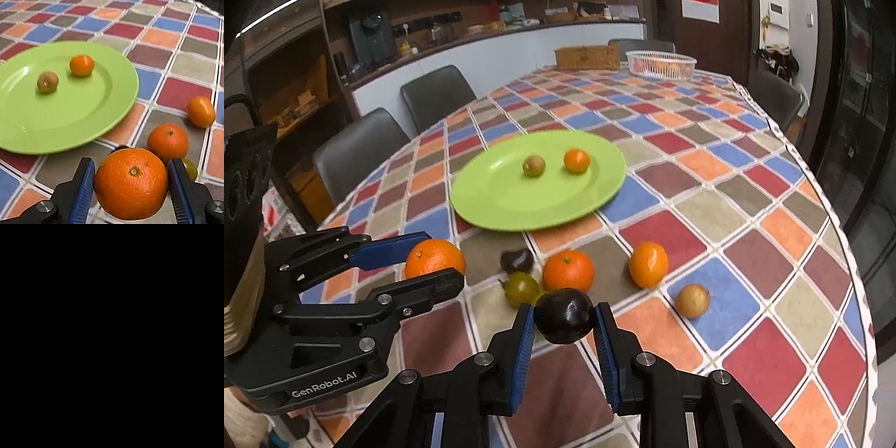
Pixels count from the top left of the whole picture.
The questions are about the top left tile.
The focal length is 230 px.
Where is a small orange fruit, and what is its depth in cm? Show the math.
Position in the image: (81, 65)
Opposite edges: (69, 67), (94, 65)
Size in pixels = sqrt((94 - 69)**2 + (67 - 65)**2) = 25 px
Physical size ~ 3.5 cm
Depth = focal length * physical size / size in pixels = 230 * 3.5 / 25 = 32.2 cm
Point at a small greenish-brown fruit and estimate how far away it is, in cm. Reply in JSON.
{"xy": [48, 82], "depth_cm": 27.8}
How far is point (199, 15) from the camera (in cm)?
54.1
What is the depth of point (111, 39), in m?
0.414
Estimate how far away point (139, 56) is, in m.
0.372
